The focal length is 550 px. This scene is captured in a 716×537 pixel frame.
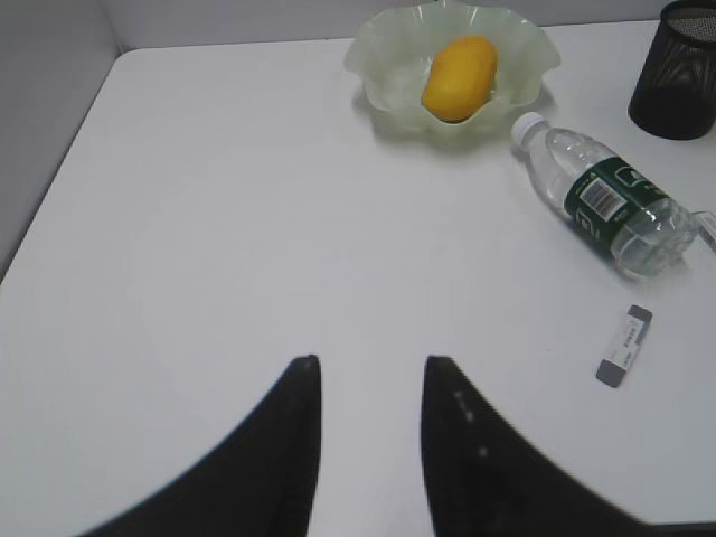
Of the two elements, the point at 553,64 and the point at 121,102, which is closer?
the point at 553,64

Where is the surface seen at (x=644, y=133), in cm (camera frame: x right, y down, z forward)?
(27.7, -11.1, 53.6)

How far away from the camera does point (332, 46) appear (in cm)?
67.4

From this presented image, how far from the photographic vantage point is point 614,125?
54.6cm

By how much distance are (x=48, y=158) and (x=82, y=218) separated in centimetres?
8.8

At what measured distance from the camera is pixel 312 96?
608 millimetres

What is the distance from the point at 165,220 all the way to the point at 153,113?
0.171 m

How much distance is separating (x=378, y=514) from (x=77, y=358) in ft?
0.799

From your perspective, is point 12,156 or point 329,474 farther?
point 12,156

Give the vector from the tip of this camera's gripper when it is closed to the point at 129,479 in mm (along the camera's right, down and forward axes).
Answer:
(-146, 109, 228)

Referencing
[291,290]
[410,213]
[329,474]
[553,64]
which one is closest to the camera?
[329,474]

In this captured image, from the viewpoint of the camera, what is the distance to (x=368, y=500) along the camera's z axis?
0.332m

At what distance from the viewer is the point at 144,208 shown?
0.506 metres

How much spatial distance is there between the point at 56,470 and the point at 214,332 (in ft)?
0.426

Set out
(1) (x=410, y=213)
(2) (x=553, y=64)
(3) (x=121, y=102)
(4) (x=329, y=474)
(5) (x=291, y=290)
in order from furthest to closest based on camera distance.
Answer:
(3) (x=121, y=102)
(2) (x=553, y=64)
(1) (x=410, y=213)
(5) (x=291, y=290)
(4) (x=329, y=474)

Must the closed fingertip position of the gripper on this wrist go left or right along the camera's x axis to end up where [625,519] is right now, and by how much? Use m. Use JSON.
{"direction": "right", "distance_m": 0.029}

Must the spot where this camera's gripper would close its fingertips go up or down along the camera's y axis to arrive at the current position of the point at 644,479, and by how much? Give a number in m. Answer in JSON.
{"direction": "down", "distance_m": 0.102}

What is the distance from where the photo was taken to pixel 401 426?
0.360 meters

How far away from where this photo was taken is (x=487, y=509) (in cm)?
6.7

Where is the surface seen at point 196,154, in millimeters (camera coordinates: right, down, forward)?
(-162, -94, 554)

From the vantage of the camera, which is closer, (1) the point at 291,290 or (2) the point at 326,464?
(2) the point at 326,464

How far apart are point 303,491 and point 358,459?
0.872ft

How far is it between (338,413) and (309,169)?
0.249 m

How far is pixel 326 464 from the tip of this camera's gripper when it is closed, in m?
0.248

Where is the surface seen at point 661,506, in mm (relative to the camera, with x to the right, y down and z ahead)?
(176, 149, 322)

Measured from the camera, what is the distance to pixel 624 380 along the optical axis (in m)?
0.373

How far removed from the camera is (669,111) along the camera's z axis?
513 millimetres
